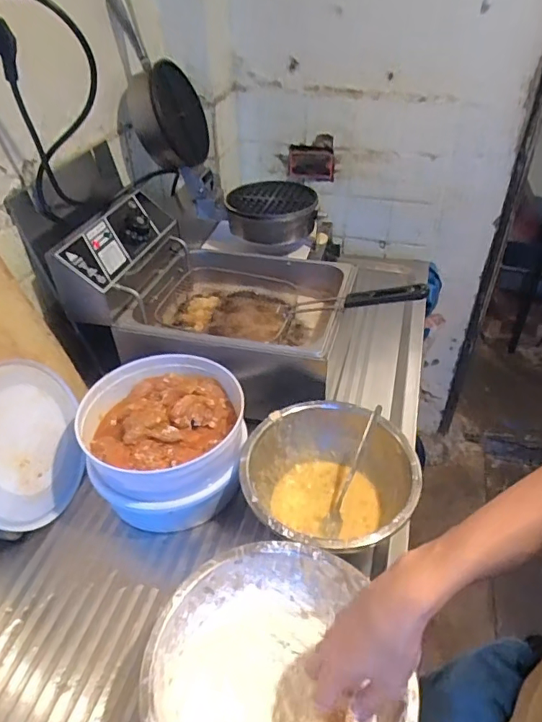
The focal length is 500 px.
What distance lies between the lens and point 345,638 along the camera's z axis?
1.322 ft

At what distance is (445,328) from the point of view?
1446 millimetres

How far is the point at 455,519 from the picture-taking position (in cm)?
158.1

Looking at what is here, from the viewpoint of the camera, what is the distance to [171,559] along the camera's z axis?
24.63 inches

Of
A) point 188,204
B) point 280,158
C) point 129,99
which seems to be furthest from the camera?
point 280,158

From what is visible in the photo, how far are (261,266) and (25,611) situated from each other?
0.609m

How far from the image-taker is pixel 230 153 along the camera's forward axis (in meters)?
1.158

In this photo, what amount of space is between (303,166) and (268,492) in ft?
2.832

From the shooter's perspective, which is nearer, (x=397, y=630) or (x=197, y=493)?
(x=397, y=630)

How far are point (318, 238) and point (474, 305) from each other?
0.551m

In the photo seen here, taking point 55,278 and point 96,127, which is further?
point 96,127

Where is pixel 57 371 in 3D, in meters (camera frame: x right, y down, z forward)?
(-0.306, 0.015, 0.717)

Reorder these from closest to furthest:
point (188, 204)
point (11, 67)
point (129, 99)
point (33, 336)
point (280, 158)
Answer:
point (11, 67) → point (33, 336) → point (129, 99) → point (188, 204) → point (280, 158)

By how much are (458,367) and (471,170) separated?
0.613 meters

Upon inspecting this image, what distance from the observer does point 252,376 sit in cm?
77.5

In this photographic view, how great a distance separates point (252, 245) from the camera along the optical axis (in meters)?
1.004

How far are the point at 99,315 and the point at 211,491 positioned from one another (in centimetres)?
33.0

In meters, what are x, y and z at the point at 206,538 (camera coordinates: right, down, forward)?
(-0.084, 0.231, 0.652)

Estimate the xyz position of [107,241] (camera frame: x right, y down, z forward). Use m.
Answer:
(-0.250, -0.182, 0.766)

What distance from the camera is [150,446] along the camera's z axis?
24.82 inches

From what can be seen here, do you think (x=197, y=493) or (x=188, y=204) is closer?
(x=197, y=493)

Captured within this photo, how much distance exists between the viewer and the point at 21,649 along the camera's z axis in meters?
0.559

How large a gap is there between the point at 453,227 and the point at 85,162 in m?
0.889
